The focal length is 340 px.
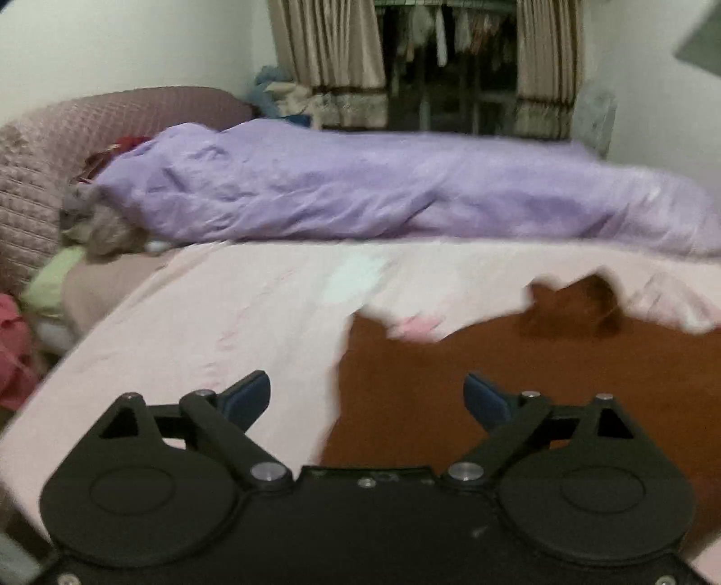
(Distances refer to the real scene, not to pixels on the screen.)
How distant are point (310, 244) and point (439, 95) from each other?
3.191 metres

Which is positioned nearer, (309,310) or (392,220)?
(309,310)

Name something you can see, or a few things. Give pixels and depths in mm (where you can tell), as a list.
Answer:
- quilted mauve headboard (68, 135)
- pink bed sheet (235, 315): 431 mm
- rumpled purple duvet (383, 189): 704 mm
- large brown garment (518, 374): 287 mm

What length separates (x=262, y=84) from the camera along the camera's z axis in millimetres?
2167

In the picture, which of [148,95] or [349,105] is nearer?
[148,95]

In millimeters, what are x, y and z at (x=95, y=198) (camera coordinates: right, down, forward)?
(-676, -231, 610)

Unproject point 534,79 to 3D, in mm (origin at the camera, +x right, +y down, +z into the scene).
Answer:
(1276, -1639, 1994)

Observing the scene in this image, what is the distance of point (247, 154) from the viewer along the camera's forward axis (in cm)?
93.8

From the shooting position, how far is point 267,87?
2142mm

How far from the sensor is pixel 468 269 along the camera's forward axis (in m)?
0.509

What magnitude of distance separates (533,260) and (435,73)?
3138mm

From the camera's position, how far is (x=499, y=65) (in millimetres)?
2628

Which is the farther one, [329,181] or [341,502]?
[329,181]

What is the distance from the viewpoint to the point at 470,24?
2.276 m

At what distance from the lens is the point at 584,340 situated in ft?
1.001

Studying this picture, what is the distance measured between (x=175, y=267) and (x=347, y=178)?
450 mm

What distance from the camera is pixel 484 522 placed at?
45mm

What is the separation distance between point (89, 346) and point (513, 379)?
0.547 meters
